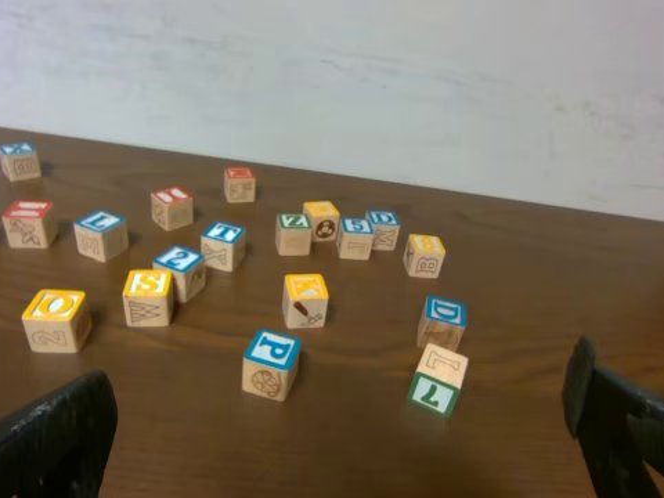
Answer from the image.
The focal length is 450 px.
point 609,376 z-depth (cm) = 8
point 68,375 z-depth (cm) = 28
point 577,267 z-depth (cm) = 50
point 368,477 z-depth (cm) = 25
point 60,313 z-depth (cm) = 29
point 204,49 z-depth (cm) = 54
